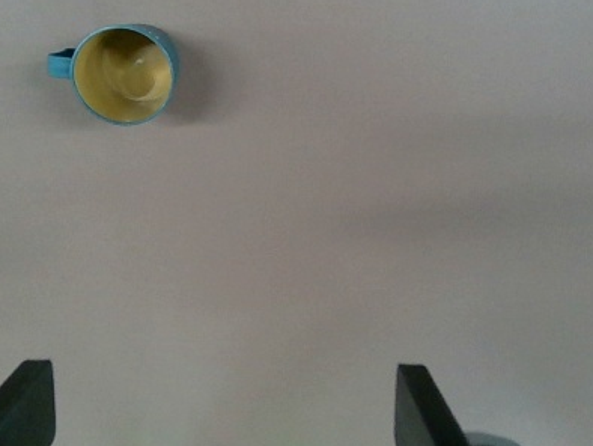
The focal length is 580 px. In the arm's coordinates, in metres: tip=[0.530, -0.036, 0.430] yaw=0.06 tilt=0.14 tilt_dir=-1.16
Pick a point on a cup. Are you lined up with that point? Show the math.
Cup: at (122, 68)
Where the gripper would land: (231, 117)
Error right in the picture ≈ -0.103 m
Error up in the picture ≈ 0.050 m
Picture right, in the arm's axes = (cos(yaw), sin(yaw)) = (cos(0.06), sin(0.06)) = (0.998, 0.060)
Picture up, in the arm's axes = (-sin(yaw), cos(yaw)) = (-0.060, 0.998)
Move = error right · picture right + error up · picture up = -0.103 · (0.998, 0.060) + 0.050 · (-0.060, 0.998) = (-0.106, 0.044) m
New position = tip + move = (0.530, -0.036) + (-0.106, 0.044) = (0.424, 0.008) m
Length of the move = √((-0.106)² + 0.044²) = 0.115 m
Lined up (within 0.02 m)? 0.115 ≥ 0.02, so no
